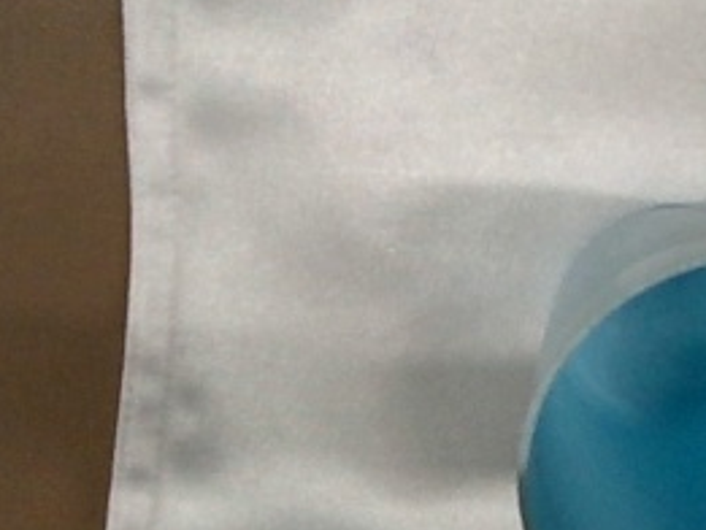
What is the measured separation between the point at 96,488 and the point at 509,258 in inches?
4.52

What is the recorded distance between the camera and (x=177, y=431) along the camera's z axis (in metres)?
0.258

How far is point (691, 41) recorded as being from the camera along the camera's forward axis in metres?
0.224

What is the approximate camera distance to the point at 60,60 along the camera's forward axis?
0.810 feet

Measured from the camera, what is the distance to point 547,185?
0.235 m

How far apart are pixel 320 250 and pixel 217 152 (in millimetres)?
31

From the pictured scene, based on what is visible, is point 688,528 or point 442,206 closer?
point 688,528

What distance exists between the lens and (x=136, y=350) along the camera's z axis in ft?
0.845

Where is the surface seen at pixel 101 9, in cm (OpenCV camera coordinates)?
(-5.4, -5.6, 24.3)

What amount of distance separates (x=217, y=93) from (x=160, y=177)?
0.92 inches

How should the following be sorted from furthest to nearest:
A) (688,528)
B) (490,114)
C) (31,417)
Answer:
(31,417) → (490,114) → (688,528)

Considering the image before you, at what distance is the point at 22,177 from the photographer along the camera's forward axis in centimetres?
25.4

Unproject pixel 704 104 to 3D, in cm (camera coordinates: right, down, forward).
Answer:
(7.9, -3.6, 22.7)

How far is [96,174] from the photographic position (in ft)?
0.827

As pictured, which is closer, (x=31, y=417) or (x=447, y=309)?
(x=447, y=309)

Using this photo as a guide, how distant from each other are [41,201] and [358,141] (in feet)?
0.241

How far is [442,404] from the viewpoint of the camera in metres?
0.249

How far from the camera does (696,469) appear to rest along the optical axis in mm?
228

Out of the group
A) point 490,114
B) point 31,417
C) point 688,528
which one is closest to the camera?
point 688,528

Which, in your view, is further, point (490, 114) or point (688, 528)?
point (490, 114)

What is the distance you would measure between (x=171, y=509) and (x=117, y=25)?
11.1cm

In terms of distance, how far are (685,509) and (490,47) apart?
0.109 meters

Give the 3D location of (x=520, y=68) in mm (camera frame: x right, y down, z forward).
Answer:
(37, -44, 231)
